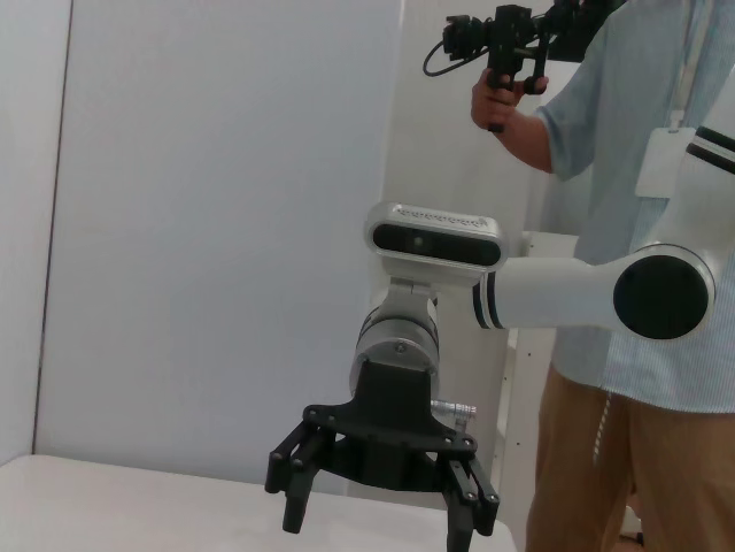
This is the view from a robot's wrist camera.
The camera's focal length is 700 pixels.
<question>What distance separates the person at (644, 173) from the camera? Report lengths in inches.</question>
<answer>37.1 inches.</answer>
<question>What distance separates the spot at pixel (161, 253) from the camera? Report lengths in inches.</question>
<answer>32.3 inches.</answer>
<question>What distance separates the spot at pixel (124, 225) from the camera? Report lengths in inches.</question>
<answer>32.2 inches.</answer>
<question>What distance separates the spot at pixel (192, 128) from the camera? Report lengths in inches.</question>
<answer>32.3 inches.</answer>
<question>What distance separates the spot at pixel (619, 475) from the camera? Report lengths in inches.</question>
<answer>42.8 inches.</answer>
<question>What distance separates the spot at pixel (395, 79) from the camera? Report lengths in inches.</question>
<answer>33.3 inches.</answer>
